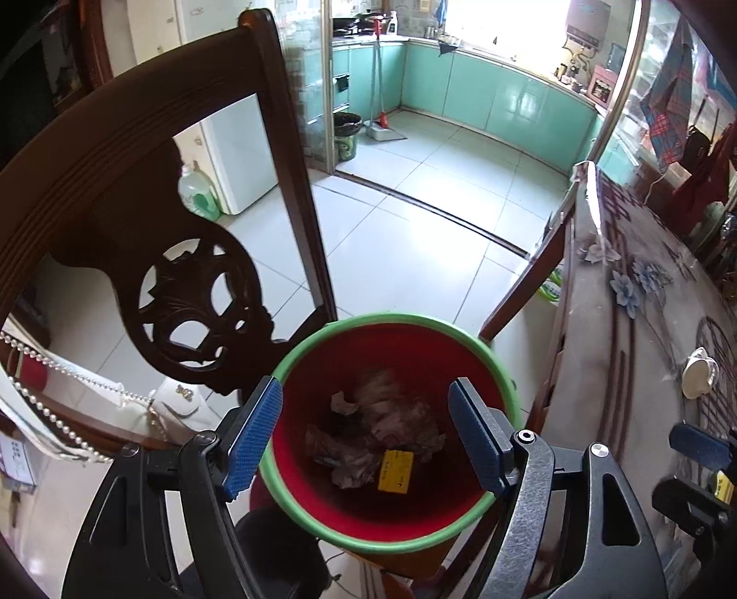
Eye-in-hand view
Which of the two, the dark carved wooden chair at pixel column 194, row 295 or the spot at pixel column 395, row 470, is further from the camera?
the spot at pixel column 395, row 470
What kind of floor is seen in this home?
The floor is covered with pale, glossy tiles.
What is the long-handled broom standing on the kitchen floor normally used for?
It is used for sweeping dirt off the floor.
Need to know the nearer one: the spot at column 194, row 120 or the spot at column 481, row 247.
the spot at column 194, row 120
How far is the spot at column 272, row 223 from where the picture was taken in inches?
52.4 inches
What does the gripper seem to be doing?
It seems to be dropping a small item into, or picking one out of, a red tub with a green rim.
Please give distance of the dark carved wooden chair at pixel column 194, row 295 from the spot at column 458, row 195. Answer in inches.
61.5 inches
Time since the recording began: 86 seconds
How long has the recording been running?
86 seconds
